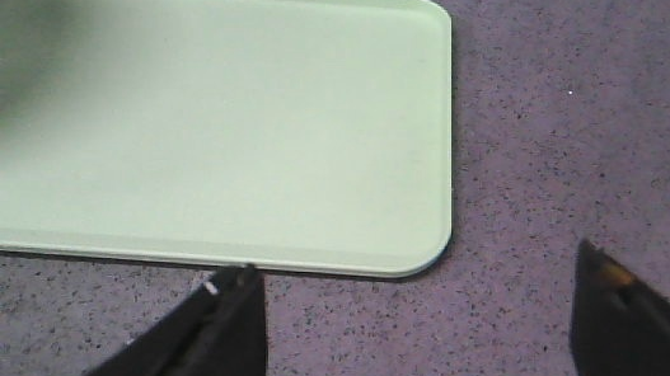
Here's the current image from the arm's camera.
<question>Is the tray at (191,121) less than 24 cm from the gripper's fingertips? Answer yes or no.</question>
<answer>No.</answer>
